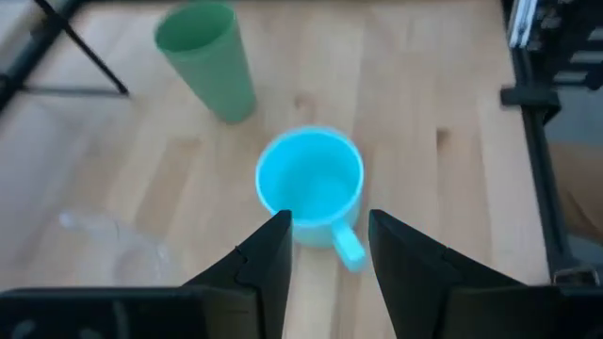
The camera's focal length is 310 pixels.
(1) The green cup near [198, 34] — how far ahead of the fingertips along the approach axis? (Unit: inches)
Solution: 10.5 inches or so.
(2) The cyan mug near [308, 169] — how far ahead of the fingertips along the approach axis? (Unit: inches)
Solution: 7.0 inches or so.
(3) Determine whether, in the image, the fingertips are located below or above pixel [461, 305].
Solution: The fingertips appear above pixel [461, 305] in the image.
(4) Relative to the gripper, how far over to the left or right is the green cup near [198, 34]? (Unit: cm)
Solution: Should be 12.6 centimetres left.
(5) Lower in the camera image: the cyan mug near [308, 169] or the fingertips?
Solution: The fingertips are lower in the camera image.
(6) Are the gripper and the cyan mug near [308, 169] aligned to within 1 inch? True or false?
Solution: false
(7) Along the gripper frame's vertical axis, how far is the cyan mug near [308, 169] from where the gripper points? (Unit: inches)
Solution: The gripper should go 1.6 inches down.
